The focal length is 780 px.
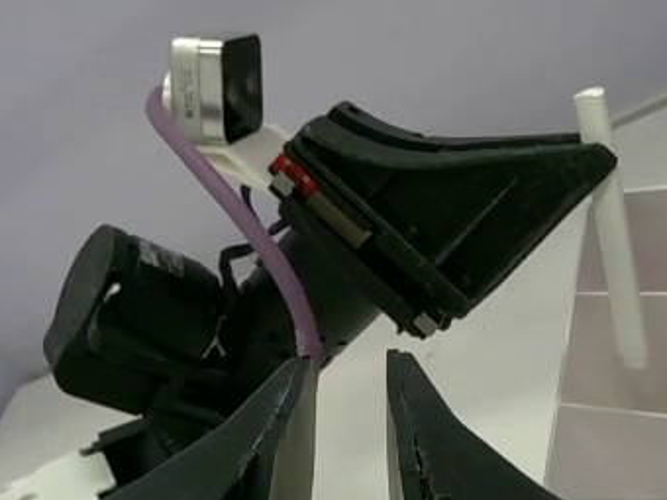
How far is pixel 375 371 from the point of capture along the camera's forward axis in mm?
604

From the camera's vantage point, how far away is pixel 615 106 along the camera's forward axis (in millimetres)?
689

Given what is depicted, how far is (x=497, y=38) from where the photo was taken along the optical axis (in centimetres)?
67.0

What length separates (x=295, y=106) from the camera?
2.460 ft

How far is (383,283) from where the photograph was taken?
0.999ft

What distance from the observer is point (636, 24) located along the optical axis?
2.089 ft

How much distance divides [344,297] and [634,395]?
177mm

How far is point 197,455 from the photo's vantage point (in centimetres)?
9.6

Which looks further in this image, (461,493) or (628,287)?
(628,287)

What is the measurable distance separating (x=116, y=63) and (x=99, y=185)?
155 mm

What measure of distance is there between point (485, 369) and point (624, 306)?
246 mm

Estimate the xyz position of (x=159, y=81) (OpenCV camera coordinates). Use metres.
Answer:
(-0.165, -0.161, 0.755)

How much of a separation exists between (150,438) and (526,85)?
48.4 centimetres

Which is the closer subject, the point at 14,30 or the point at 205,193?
the point at 14,30

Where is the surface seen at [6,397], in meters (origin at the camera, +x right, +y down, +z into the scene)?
(-0.423, 0.191, 1.021)

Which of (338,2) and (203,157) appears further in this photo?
(338,2)

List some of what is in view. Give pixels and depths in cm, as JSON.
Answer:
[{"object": "tray", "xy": [658, 457], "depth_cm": 33.7}]

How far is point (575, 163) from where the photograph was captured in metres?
0.286
